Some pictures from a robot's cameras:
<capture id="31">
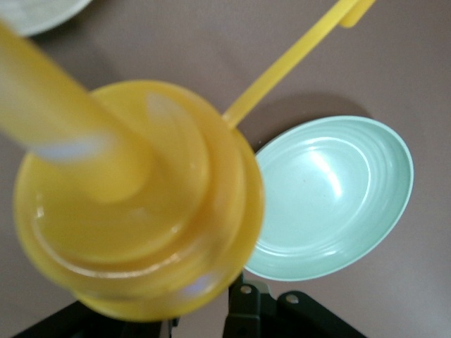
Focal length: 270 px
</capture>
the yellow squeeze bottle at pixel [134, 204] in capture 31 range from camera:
6 centimeters
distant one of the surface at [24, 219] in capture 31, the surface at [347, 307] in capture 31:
the surface at [347, 307] in capture 31
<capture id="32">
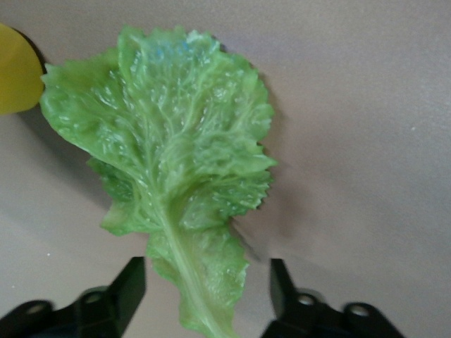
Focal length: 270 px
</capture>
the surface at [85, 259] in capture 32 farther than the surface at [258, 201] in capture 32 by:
7 centimeters
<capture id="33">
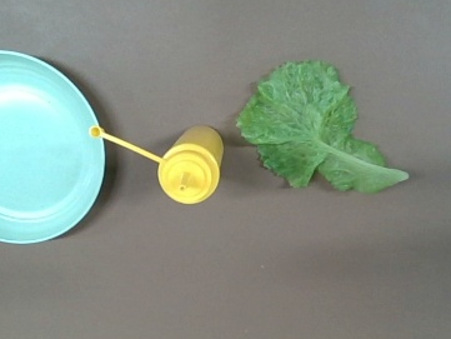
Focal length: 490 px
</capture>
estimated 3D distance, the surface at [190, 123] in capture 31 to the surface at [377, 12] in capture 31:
23 centimeters
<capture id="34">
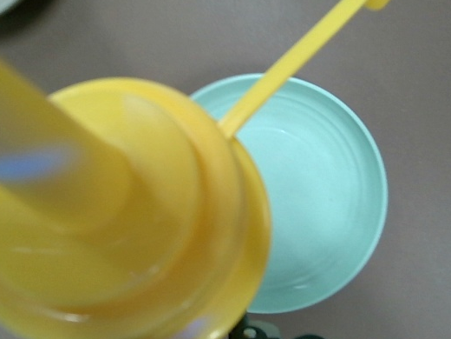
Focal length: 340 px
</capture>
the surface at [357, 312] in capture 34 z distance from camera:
30 centimeters
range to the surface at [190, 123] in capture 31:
7 centimeters
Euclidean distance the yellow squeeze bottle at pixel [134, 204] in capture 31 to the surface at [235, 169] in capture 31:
3 centimeters
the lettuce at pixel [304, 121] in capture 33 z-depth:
48 centimeters
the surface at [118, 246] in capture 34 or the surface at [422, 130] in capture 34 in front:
the surface at [118, 246] in capture 34
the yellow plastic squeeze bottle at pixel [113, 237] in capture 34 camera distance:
6 centimeters
